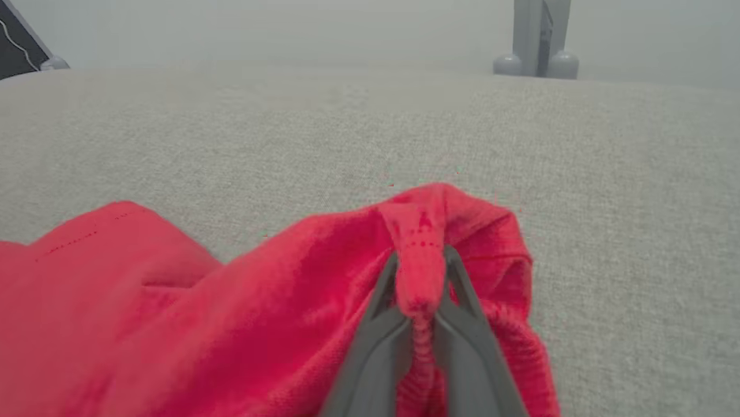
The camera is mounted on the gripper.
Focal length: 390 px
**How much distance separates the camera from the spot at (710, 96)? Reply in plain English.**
The depth of the spot at (710, 96) is 20.7 centimetres.

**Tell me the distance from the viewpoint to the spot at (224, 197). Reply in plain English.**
In camera coordinates, the spot at (224, 197) has a depth of 21.1 centimetres.

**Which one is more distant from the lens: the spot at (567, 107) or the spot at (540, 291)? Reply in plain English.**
As for the spot at (567, 107) and the spot at (540, 291), the farther away is the spot at (567, 107).

